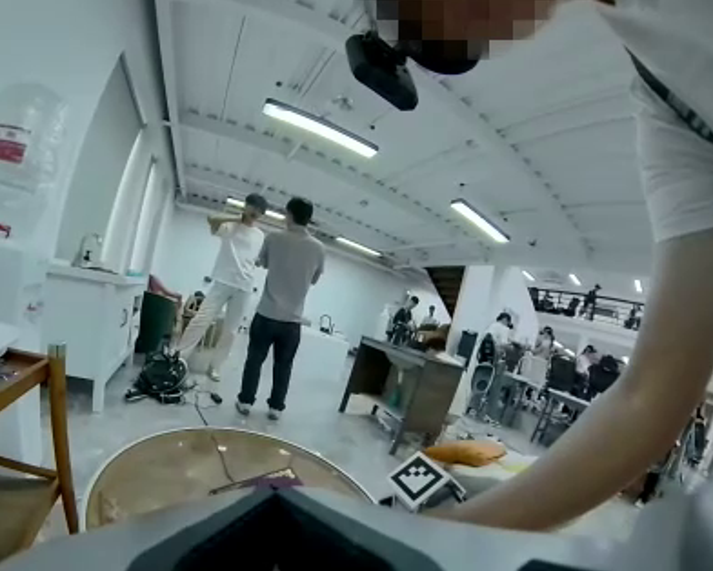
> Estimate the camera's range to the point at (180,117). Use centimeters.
298.1 centimeters
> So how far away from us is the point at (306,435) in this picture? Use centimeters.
176.7 centimeters
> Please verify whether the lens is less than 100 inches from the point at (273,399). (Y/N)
Y
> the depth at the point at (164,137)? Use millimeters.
3220 millimeters
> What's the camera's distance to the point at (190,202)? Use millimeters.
4820 millimeters
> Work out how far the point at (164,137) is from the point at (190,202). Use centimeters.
179.0 centimeters
